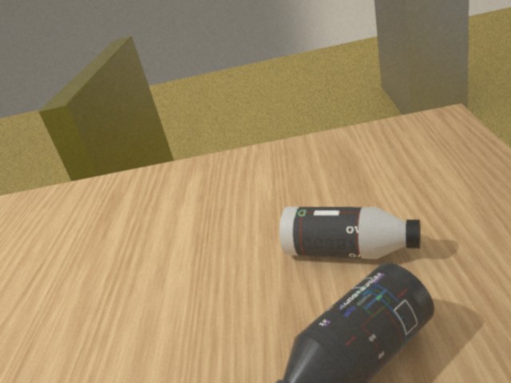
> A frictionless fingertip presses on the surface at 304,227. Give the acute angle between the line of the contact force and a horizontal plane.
45 degrees.
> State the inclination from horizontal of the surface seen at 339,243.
79 degrees.
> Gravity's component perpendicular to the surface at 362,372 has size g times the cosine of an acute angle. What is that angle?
77 degrees.
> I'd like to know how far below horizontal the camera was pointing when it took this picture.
30 degrees.
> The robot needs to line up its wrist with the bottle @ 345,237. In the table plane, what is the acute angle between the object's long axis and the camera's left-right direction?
19 degrees.
